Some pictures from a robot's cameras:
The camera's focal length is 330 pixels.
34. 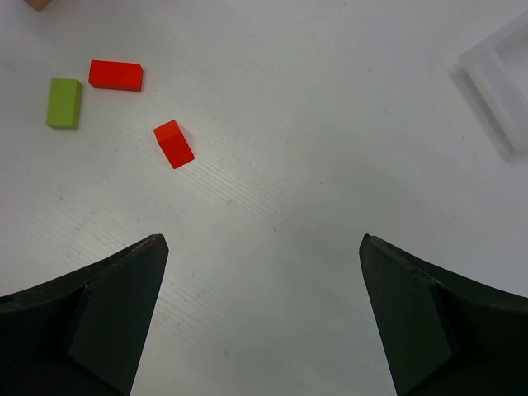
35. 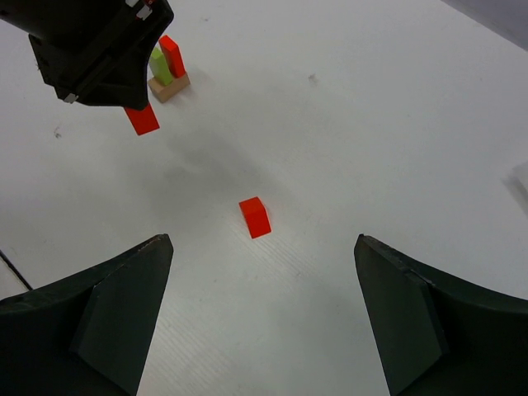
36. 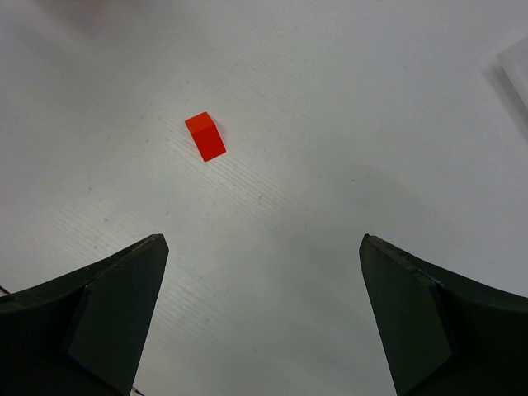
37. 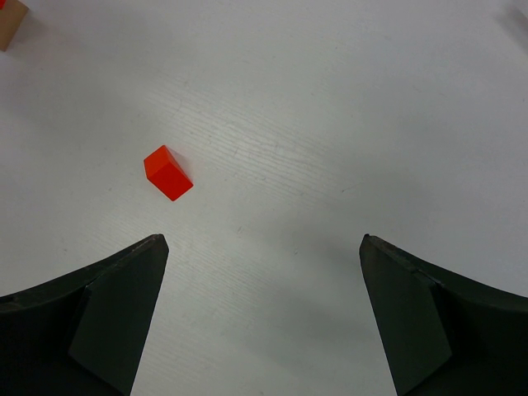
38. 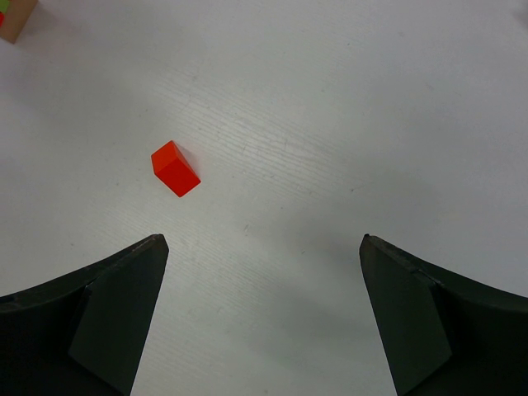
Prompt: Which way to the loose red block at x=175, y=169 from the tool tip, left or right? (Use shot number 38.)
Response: left

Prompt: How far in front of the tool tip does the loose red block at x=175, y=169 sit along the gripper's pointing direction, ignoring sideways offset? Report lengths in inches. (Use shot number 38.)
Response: 4.6

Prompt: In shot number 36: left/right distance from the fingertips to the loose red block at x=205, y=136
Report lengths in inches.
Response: 2.1 left

